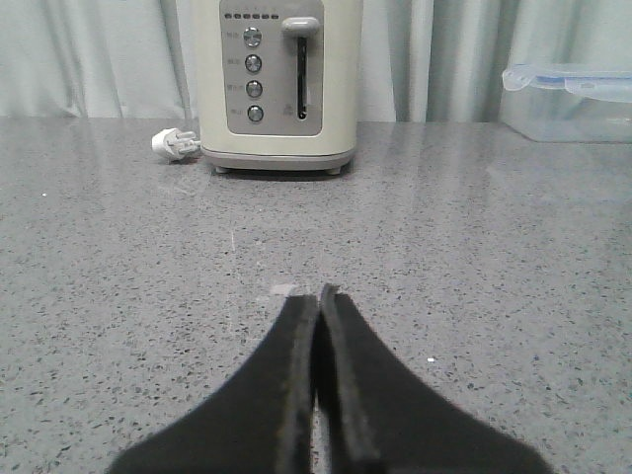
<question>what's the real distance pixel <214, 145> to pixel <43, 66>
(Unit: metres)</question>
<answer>0.375 meters</answer>
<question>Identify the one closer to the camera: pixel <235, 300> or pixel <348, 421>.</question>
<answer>Pixel <348, 421></answer>
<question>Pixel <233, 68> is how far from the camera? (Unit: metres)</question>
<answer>0.405 meters</answer>
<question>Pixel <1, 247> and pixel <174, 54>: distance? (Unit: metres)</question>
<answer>0.397 meters</answer>
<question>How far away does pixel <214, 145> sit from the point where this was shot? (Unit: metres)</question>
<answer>0.438 meters</answer>
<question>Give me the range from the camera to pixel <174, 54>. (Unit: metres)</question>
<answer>0.646 meters</answer>
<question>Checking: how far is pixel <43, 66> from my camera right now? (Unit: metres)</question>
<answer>0.655 meters</answer>
